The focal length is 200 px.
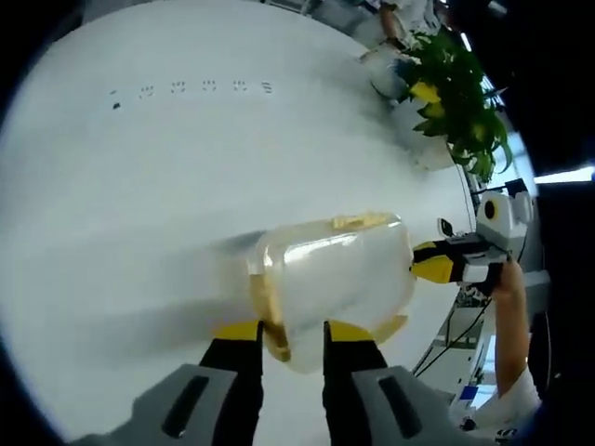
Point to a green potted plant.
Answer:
[456, 102]

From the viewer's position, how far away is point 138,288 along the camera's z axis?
0.126 metres

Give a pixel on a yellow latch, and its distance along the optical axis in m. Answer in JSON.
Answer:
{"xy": [271, 314], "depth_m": 0.107}

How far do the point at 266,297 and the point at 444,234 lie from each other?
0.570 metres

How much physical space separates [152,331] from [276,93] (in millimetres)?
328

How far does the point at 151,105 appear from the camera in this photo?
0.480 ft

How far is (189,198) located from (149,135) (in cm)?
9.1

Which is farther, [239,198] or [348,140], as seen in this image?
[348,140]

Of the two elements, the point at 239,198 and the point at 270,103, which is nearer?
the point at 239,198

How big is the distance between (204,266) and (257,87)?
0.802 feet

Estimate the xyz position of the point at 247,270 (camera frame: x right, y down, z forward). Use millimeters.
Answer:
(-45, 39, 181)

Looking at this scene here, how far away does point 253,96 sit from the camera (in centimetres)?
21.5

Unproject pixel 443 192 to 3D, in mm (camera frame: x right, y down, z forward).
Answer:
(518, -131, 528)

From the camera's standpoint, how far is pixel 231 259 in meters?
0.176

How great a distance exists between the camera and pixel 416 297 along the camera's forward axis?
1.067 ft

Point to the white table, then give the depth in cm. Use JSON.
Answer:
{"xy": [186, 186], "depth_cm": 16.3}

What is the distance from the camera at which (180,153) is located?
0.163 metres

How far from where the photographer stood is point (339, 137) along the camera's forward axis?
28.0 cm

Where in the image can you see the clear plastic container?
(335, 277)

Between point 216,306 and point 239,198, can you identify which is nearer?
point 216,306

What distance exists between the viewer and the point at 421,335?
33.0 cm
